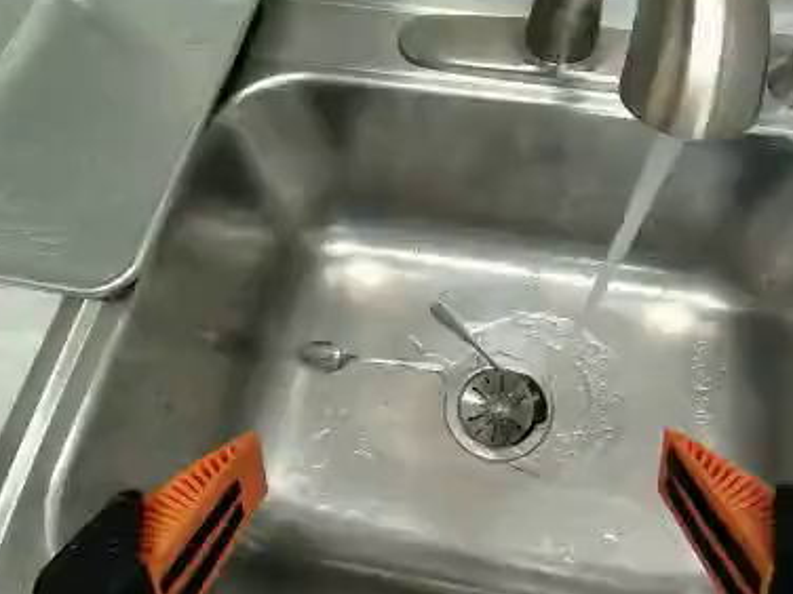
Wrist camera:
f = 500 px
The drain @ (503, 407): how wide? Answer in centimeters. 11
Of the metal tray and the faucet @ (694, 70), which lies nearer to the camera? faucet
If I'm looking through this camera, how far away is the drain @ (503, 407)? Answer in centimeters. 53
